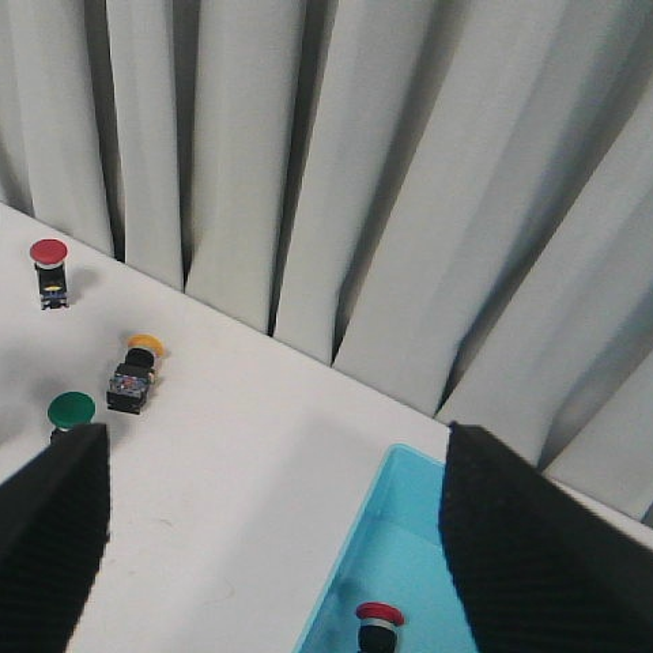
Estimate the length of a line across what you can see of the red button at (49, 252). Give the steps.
True size ~ 3.8 cm
Edges: (30, 252), (67, 252)
Size in pixels = 67 - 30 = 37 px
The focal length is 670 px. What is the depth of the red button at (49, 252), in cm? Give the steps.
Depth = focal length * true size / size in pixels = 670 * 3.8 / 37 = 68.8 cm
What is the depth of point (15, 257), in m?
0.815
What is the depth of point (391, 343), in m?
0.684
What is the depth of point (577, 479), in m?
0.688
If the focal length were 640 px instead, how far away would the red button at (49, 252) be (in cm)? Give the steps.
Depth = focal length * true size / size in pixels = 640 * 3.8 / 37 = 65.7 cm
